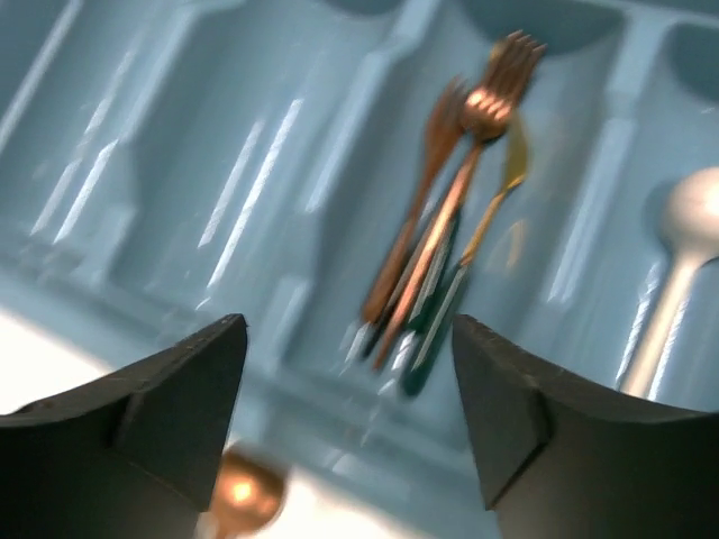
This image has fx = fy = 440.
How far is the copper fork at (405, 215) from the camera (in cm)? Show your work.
Physical size ≈ 15.5 cm
Edges: (362, 317), (463, 83)
Size in the image = √((463 - 362)² + (317 - 83)²) = 255 px
Depth = focal length × physical size / size in the image = 440 × 15.5 / 255 = 26.7 cm
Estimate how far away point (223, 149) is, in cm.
28.3
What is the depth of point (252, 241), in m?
0.275
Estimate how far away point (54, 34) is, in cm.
29.1
